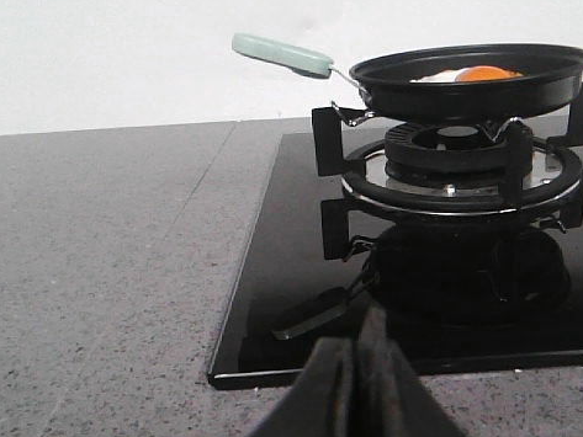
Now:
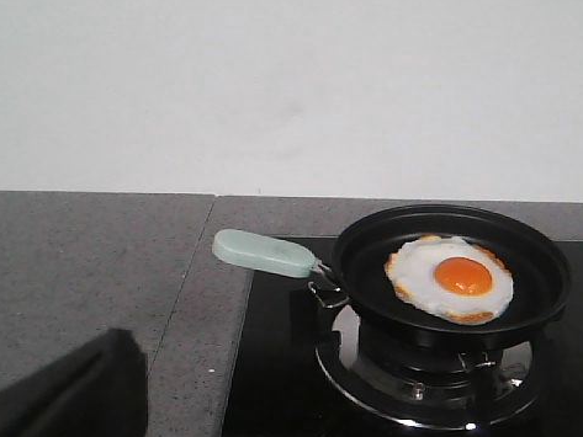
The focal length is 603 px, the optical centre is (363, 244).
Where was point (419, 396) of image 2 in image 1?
[450, 192]
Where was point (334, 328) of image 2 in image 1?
[360, 166]
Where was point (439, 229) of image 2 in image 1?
[456, 69]
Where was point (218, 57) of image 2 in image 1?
out of view
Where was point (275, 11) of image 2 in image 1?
out of view
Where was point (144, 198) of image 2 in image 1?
[169, 127]
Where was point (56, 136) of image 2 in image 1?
[83, 70]
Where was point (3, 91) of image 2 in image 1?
[32, 28]
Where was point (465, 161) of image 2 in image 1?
hidden
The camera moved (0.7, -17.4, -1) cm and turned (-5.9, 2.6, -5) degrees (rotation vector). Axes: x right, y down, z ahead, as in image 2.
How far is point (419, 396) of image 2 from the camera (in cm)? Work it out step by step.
In image 1: (450, 192)
Lens distortion: small
With the camera's turn undone = (450, 192) rotated by (5.9, -2.6, 5) degrees = (430, 136)
Parallax in y = 136 − 396 = -260 px
Pixels from centre = 136 − 244 = -108 px
Depth = (focal length × move down − pixels from centre × move ahead) / parallax = (603 × (-17.4) − (-108) × (-1)) / (-260) = (-10492.2 − 108) / (-260) = -10600.2 / (-260) = 40.8 cm
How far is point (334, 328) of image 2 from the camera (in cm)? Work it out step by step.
In image 1: (360, 166)
Lens distortion: small
With the camera's turn undone = (360, 166) rotated by (5.9, -2.6, 5) degrees = (342, 101)
Parallax in y = 101 − 328 = -227 px
Pixels from centre = 101 − 244 = -143 px
Depth = (focal length × move down − pixels from centre × move ahead) / parallax = (603 × (-17.4) − (-143) × (-1)) / (-227) = (-10492.2 − 143) / (-227) = -10635.2 / (-227) = 46.9 cm
